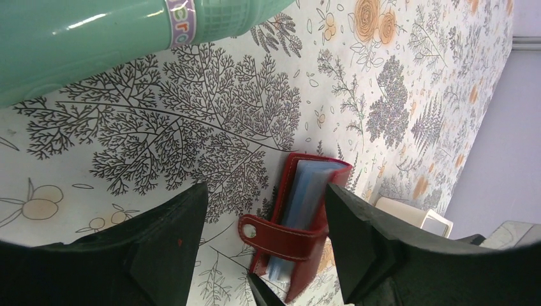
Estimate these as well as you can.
the flowered table cover at (x=355, y=81) or the red card holder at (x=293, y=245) nearest fingertips: red card holder
